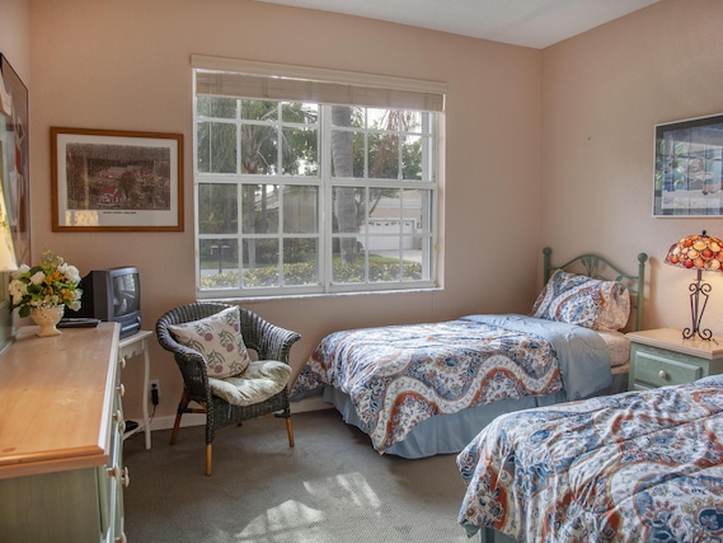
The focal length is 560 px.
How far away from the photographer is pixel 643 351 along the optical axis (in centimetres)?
336

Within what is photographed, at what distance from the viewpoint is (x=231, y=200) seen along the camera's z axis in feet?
12.8

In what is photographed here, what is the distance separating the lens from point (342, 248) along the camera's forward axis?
13.9 feet

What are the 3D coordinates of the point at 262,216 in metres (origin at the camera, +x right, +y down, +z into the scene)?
(-0.70, -0.39, 3.98)

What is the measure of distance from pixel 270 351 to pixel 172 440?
78 centimetres

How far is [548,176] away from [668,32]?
1.39 metres

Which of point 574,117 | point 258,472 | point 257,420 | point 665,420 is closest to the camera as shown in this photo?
point 665,420

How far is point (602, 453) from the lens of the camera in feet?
5.85

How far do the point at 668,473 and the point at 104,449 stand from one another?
1535mm

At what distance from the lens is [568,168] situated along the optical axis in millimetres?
4533

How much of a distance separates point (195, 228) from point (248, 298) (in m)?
0.59

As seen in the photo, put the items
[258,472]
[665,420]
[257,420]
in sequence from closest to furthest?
[665,420]
[258,472]
[257,420]

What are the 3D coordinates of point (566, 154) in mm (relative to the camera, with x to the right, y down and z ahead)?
(1671, -955, 4553)

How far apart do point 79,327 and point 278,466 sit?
127cm

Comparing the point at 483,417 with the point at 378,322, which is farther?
the point at 378,322

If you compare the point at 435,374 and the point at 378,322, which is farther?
the point at 378,322

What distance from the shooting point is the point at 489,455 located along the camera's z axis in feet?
6.69

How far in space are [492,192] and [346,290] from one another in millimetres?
1500

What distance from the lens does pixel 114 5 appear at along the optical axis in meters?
3.41

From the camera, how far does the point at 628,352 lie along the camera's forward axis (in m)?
3.78

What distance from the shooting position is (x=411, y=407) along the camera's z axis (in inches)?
121

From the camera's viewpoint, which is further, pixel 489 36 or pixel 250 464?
pixel 489 36

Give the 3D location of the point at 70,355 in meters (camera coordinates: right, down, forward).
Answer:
(-1.05, 0.30, 2.03)
